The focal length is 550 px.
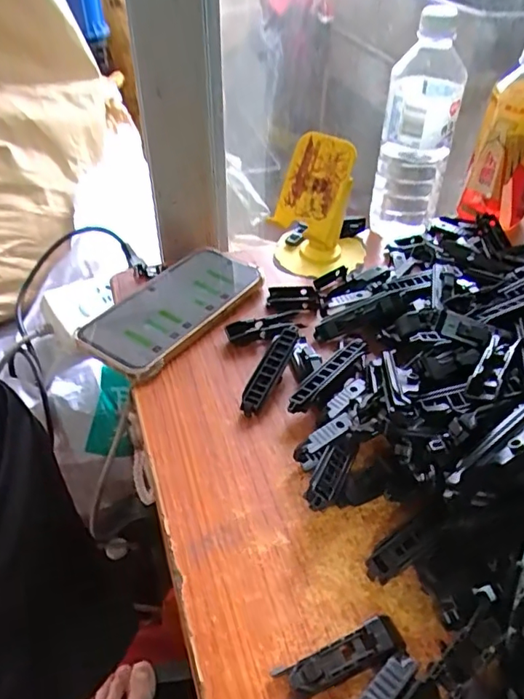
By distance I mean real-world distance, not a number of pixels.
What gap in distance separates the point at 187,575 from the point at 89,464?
0.354 m

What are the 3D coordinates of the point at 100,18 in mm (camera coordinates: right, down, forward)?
(-504, -1034, 1702)

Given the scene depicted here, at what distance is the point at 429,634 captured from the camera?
0.950 feet

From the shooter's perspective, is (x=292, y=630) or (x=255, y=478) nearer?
(x=292, y=630)

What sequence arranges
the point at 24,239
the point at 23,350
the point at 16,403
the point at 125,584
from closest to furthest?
the point at 16,403
the point at 23,350
the point at 24,239
the point at 125,584

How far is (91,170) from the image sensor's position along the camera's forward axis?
727 millimetres

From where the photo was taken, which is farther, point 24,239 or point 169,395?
point 24,239

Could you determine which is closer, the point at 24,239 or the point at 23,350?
the point at 23,350

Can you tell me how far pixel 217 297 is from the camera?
485 mm

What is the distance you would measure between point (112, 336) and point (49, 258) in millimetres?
274

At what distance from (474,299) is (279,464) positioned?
19.3 centimetres

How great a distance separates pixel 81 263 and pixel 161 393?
12.51 inches

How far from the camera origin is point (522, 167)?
0.560 metres

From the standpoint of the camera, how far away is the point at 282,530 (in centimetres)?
33.3

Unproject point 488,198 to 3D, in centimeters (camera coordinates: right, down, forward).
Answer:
(25.3, -16.9, 60.2)

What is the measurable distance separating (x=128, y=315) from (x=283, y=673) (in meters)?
0.302

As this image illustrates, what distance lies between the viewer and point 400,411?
302 mm

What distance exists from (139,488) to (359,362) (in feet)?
0.754

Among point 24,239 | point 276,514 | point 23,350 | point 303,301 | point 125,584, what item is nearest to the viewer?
point 276,514

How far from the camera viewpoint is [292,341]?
42.3 centimetres

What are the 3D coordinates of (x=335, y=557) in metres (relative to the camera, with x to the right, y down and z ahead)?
(0.043, 0.121, 0.320)

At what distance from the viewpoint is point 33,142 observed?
66.4cm

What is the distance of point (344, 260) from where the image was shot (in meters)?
0.554
